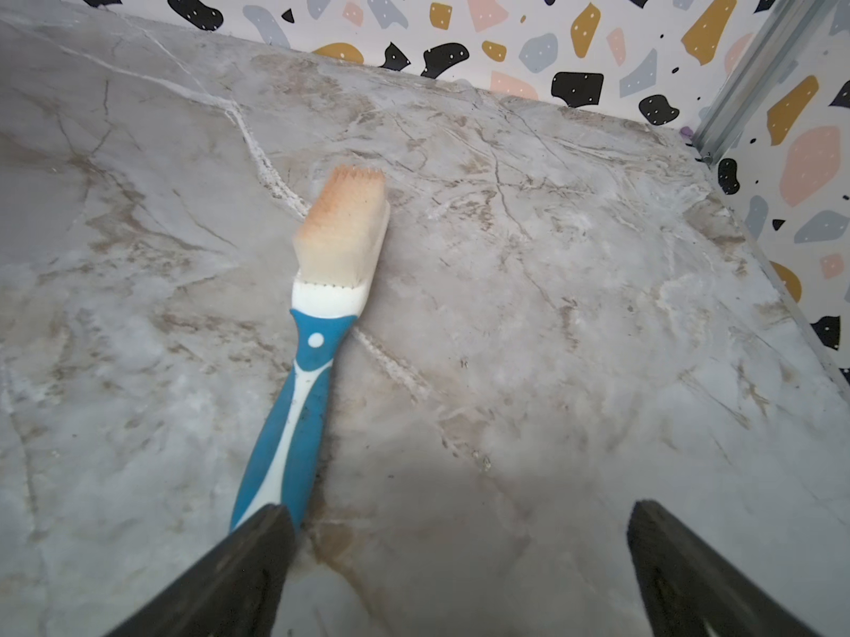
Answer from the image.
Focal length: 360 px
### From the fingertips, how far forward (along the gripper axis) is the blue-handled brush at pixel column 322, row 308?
8.3 centimeters or so.

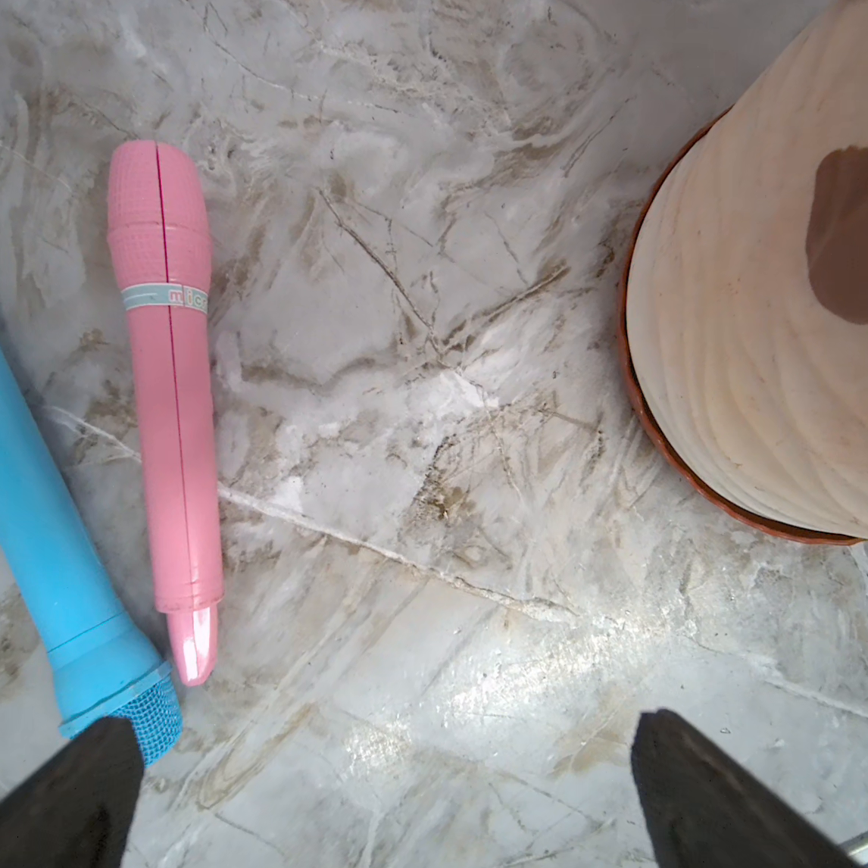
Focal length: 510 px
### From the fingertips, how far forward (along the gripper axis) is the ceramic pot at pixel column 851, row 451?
7.3 centimeters or so.

